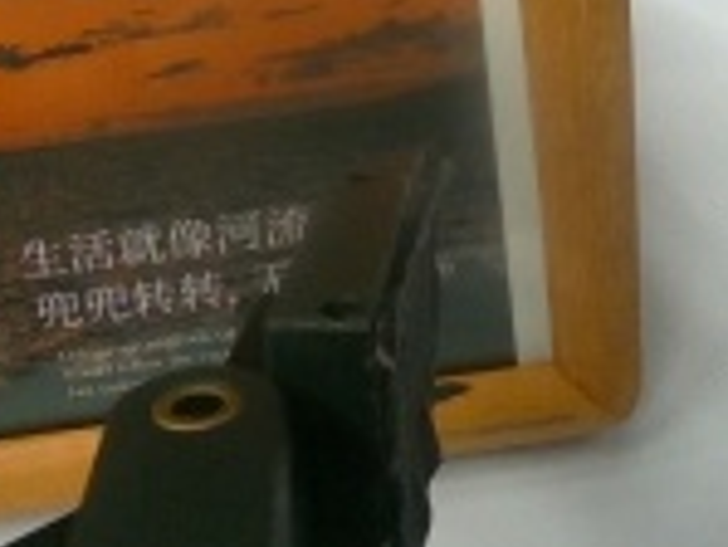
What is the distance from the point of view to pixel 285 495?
0.214 ft

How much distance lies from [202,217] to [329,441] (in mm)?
84

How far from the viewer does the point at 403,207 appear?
91 millimetres

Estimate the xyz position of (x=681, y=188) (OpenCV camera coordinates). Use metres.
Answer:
(0.063, -0.017, 0.204)

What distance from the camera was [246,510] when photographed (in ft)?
0.209

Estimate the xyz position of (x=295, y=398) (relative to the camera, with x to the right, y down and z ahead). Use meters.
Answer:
(-0.004, 0.009, 0.076)

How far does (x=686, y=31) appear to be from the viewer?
0.224m

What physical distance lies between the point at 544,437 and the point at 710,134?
0.078 meters

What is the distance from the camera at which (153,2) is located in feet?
0.464

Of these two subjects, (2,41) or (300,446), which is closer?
(300,446)

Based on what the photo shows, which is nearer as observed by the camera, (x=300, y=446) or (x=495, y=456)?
(x=300, y=446)

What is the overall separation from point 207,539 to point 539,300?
0.359 feet

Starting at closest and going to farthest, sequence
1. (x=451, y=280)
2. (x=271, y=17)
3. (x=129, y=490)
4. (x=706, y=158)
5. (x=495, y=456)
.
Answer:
(x=129, y=490) < (x=271, y=17) < (x=451, y=280) < (x=495, y=456) < (x=706, y=158)

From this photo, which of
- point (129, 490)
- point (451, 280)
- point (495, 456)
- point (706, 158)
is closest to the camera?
point (129, 490)

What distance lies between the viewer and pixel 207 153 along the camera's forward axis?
0.152 m

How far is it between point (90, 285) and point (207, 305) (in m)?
0.017

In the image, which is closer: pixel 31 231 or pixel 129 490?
pixel 129 490

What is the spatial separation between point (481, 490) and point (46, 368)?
0.236 ft

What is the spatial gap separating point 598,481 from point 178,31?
99 mm

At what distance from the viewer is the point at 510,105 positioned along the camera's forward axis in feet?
0.488

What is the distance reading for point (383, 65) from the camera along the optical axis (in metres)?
0.146

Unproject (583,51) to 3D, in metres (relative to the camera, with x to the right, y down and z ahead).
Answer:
(0.030, -0.030, 0.140)

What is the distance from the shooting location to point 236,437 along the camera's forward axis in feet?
0.229
